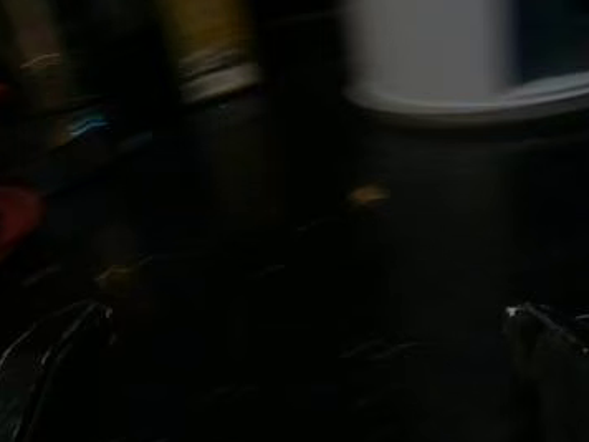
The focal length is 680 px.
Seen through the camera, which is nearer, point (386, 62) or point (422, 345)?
point (422, 345)

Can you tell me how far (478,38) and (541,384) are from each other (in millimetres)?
380

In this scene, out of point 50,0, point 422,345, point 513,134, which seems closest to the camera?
point 422,345

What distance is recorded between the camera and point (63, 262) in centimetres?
39.3

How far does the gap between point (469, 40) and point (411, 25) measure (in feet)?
0.14

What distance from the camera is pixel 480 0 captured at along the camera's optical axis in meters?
0.43

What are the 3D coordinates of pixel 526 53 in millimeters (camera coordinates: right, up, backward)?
(156, 113, -467)

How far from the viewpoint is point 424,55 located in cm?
46.5

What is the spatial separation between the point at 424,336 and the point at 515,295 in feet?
0.14

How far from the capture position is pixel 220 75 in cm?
67.5

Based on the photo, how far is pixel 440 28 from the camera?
450mm

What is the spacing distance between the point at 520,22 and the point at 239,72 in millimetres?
305

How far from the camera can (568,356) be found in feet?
0.30

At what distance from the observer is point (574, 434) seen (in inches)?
3.42

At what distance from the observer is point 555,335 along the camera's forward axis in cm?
9.5

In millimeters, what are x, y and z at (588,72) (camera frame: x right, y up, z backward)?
(196, 99, -464)

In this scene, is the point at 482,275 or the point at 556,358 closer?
the point at 556,358

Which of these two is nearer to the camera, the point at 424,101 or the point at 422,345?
the point at 422,345

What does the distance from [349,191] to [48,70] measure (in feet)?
1.01

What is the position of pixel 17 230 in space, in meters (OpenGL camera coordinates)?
(-0.171, -0.006, -0.407)

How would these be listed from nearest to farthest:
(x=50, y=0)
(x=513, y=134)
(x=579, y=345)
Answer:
1. (x=579, y=345)
2. (x=513, y=134)
3. (x=50, y=0)

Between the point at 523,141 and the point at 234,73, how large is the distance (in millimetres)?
337

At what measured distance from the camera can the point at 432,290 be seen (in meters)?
0.29
